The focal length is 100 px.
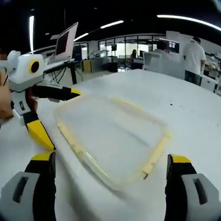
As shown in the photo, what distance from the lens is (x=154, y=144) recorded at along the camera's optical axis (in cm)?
16.8

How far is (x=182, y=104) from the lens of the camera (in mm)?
295

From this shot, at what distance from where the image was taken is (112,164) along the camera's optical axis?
0.464ft

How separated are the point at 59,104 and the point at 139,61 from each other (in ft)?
14.321

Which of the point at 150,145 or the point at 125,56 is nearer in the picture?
the point at 150,145

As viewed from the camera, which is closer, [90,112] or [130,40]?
[90,112]

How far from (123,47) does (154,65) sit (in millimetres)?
4449

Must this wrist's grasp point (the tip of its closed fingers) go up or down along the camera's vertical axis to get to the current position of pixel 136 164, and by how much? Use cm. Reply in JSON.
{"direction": "down", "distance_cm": 3.1}

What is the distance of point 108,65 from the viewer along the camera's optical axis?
4.543 meters

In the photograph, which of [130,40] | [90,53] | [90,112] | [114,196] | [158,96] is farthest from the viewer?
[90,53]

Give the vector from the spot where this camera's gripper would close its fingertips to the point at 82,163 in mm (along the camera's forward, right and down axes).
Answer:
(15, -56, 32)

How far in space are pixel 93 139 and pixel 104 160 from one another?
54 millimetres

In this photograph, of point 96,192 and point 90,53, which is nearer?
point 96,192

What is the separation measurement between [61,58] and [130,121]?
0.621m

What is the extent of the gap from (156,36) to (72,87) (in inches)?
210.27

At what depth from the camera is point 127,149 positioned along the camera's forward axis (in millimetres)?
166

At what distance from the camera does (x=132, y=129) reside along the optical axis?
20.8cm

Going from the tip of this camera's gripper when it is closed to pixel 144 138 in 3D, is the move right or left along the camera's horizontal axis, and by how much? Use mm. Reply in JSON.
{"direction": "right", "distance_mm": 61}

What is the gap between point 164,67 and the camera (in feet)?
3.149

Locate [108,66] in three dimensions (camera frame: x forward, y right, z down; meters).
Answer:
(4.555, -0.095, -2.204)

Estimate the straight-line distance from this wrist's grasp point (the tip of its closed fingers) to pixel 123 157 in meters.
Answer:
0.037

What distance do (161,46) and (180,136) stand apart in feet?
7.905

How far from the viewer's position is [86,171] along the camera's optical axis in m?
0.130

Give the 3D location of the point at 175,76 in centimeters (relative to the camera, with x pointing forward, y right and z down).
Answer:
(93.1, 77.4, -41.2)

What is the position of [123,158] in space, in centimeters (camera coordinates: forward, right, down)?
(15.1, 2.2, 8.0)

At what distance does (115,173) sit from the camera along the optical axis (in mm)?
127

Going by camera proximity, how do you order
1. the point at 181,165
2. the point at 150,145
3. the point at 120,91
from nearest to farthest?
the point at 181,165 < the point at 150,145 < the point at 120,91
